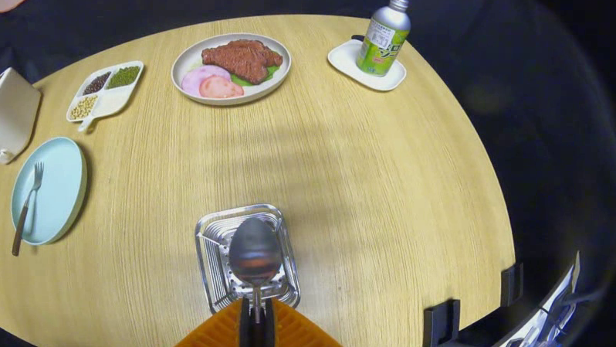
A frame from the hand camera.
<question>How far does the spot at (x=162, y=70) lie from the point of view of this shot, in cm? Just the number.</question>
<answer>38.9</answer>
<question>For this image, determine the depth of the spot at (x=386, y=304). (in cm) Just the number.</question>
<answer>26.0</answer>
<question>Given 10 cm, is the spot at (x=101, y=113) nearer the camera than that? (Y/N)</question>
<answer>N</answer>
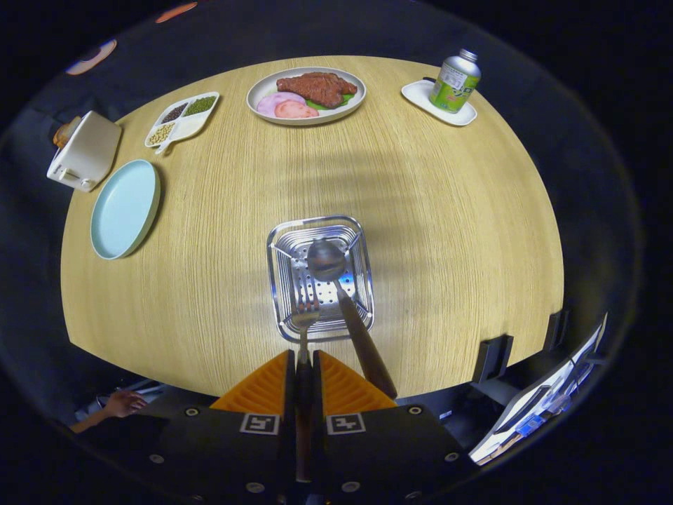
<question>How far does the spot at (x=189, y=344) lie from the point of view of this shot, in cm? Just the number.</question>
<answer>24.7</answer>
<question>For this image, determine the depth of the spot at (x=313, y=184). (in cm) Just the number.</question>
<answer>27.7</answer>
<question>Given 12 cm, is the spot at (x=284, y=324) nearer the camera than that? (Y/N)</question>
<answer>N</answer>
